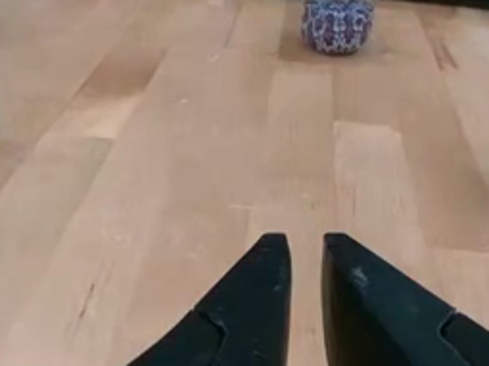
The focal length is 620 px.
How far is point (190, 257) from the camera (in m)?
0.319
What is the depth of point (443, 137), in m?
0.445
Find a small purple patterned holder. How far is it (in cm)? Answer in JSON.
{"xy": [338, 22], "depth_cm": 52.5}
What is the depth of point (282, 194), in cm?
37.3
